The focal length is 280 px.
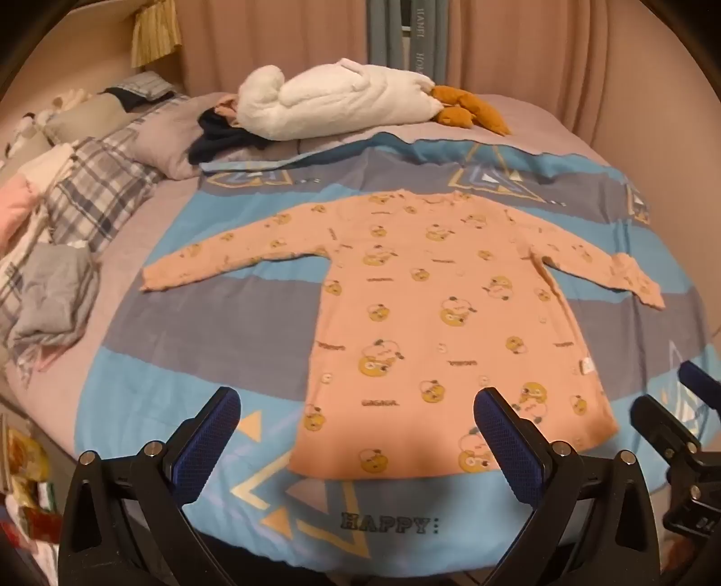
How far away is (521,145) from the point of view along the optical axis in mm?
506

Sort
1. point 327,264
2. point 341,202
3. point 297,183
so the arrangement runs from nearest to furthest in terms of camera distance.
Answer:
1. point 327,264
2. point 341,202
3. point 297,183

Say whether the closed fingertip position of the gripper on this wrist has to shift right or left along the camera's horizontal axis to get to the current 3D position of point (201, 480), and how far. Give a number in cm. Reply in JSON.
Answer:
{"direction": "left", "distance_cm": 5.2}

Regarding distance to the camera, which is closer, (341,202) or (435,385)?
(435,385)

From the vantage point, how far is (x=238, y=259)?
15.19 inches

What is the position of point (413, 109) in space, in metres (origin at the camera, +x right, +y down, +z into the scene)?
(0.136, -0.511, 0.566)

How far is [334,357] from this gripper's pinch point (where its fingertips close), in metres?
0.160

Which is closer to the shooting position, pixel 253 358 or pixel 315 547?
pixel 315 547

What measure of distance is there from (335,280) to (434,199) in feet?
0.877

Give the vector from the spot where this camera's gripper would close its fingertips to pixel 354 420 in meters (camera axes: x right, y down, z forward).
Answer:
(-0.005, 0.068, 0.115)

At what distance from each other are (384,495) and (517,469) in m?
0.177

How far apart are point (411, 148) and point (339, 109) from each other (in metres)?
0.183

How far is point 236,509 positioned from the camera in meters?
0.190

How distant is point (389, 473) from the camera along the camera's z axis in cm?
21.2

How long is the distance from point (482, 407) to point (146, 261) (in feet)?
1.825

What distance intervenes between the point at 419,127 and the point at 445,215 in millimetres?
304

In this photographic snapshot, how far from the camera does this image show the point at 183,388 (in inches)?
10.47

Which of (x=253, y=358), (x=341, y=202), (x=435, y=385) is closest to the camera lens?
(x=435, y=385)

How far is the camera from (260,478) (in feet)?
0.691

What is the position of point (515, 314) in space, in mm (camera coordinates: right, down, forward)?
(194, 5, 309)

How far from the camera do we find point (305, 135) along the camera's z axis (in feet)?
1.801

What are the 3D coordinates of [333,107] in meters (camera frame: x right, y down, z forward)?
(-0.059, -0.440, 0.487)

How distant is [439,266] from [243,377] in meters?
0.284

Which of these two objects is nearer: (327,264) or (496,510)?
(496,510)

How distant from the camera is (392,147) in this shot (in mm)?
548

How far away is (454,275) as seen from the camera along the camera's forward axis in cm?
35.4

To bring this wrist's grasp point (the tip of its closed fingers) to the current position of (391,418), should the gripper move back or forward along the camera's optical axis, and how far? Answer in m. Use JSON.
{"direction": "forward", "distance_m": 0.114}
